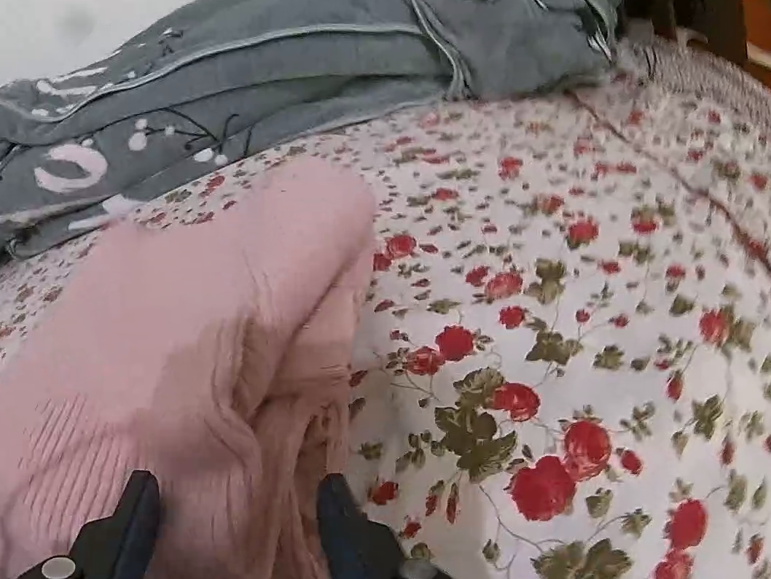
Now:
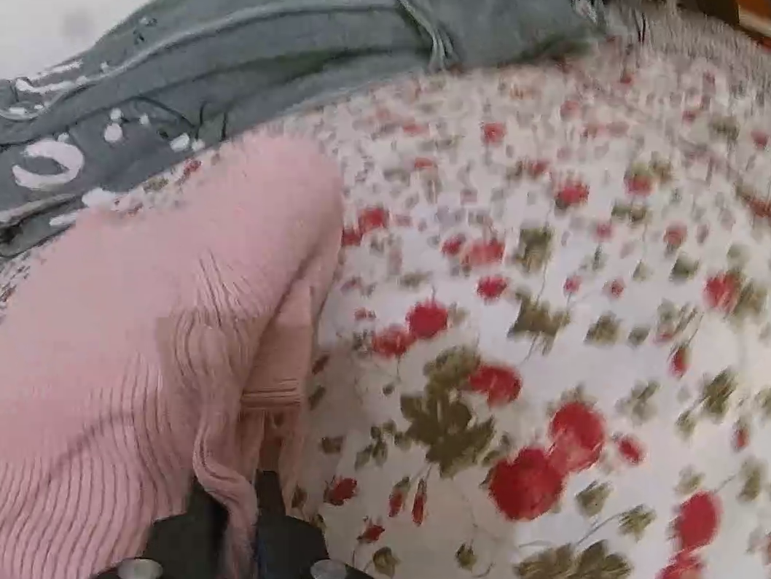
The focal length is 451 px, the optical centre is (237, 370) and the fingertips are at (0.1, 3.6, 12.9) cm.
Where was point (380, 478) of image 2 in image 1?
[419, 481]
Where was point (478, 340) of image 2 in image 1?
[500, 363]
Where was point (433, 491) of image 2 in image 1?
[464, 493]
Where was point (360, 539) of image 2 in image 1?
[401, 535]
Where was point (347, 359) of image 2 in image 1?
[384, 375]
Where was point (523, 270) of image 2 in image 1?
[539, 301]
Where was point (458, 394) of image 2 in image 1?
[484, 410]
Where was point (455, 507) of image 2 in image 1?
[483, 508]
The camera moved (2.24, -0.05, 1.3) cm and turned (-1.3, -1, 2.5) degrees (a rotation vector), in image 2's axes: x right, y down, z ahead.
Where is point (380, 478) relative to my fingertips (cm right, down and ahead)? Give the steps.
Match in image 1: (419, 481)
Lens distortion: too large to triangulate
Depth ~ 12.9 cm
Right of the camera ~ 4.4 cm
Down from the camera ~ 3.3 cm
From the fingertips = (right, down, depth) - fingertips = (4.4, 3.3, 12.9) - (0.1, 3.6, 12.9) = (4.3, -0.3, 0.0) cm
Between the fingers? maybe
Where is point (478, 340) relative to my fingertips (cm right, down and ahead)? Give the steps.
Match in image 1: (500, 363)
Lens distortion: too large to triangulate
Depth ~ 14.4 cm
Right of the camera ~ 8.6 cm
Down from the camera ~ -1.1 cm
From the fingertips = (right, down, depth) - fingertips = (8.6, -1.1, 14.4) - (0.1, 3.6, 12.9) = (8.5, -4.7, 1.5) cm
Between the fingers? no
